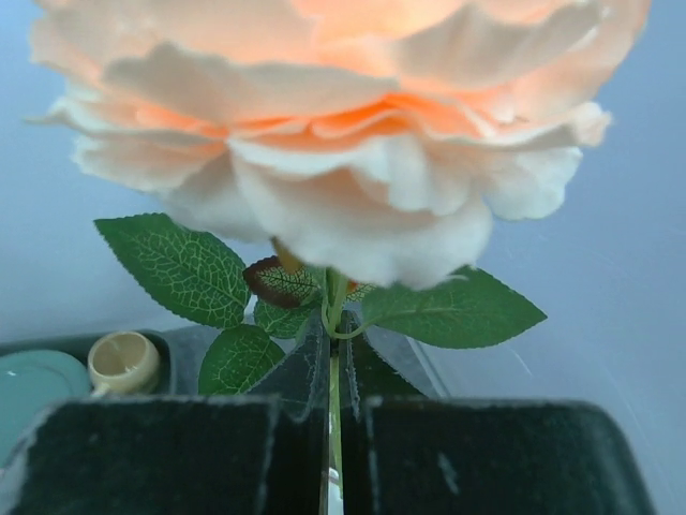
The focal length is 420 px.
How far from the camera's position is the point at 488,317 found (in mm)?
120

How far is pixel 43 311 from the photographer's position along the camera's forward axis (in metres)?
0.693

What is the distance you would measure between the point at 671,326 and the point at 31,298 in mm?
854

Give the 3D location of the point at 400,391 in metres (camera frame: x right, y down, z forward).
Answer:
(0.011, 0.025, 0.078)

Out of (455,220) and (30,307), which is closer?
(455,220)

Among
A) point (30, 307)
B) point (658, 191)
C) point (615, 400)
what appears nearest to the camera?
point (658, 191)

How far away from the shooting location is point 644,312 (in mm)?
403

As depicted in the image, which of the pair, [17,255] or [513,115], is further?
[17,255]

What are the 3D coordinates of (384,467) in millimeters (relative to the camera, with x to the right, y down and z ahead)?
(3, 16, 31)

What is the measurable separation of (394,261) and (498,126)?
1.11 inches

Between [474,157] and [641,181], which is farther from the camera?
[641,181]

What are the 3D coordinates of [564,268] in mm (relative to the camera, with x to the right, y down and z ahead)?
(260, 12, 484)

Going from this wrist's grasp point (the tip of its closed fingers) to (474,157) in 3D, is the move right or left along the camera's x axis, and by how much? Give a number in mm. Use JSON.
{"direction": "right", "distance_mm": 25}

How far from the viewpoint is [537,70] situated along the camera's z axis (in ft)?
0.216

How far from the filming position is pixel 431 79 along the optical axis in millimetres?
65

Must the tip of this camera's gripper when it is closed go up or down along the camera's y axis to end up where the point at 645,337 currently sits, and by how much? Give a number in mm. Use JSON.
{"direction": "down", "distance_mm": 56}

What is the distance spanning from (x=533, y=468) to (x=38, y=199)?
707 millimetres

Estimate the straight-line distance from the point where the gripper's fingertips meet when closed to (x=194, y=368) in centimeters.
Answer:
65.3

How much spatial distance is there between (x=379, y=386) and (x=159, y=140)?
2.38 inches

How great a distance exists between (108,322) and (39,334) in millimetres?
108

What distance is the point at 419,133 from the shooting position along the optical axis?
69 mm

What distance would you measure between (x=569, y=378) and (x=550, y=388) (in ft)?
0.137

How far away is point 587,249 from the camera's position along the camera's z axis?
1.474 feet

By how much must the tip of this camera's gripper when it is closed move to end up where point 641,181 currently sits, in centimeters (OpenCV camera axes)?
(28.1, -9.2, 23.5)

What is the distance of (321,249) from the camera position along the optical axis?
73mm

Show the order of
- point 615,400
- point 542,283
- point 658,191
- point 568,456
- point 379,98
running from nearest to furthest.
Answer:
point 568,456 < point 379,98 < point 658,191 < point 615,400 < point 542,283

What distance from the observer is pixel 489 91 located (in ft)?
0.222
